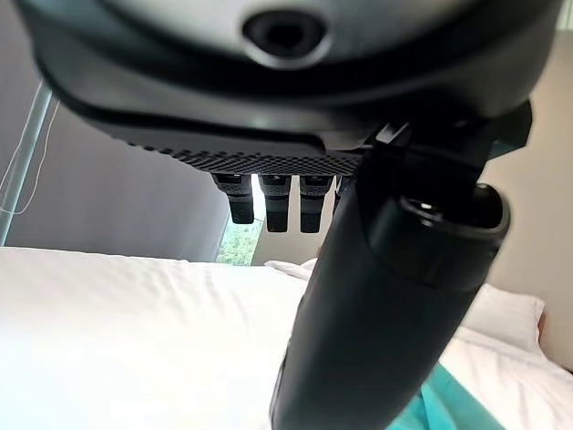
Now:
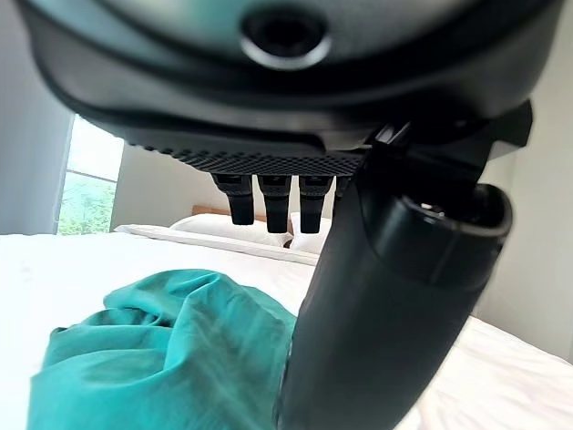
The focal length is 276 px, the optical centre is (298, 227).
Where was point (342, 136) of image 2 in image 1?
on the gripper
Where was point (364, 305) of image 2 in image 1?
on the gripper
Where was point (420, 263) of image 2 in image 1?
on the gripper
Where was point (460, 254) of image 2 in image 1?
on the gripper
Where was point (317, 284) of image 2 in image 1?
on the gripper
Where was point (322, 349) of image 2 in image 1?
on the gripper
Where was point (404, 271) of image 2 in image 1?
on the gripper
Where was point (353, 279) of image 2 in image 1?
on the gripper
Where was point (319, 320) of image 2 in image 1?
on the gripper
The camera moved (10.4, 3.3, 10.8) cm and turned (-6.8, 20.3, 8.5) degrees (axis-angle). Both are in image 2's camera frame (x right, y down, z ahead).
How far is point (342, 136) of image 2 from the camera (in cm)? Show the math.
Same point in image 1: it moves with the camera, so can't triangulate
Estimated depth ≈ 6.0 cm
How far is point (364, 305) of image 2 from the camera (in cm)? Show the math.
Same point in image 1: it moves with the camera, so can't triangulate
Estimated depth ≈ 6.1 cm
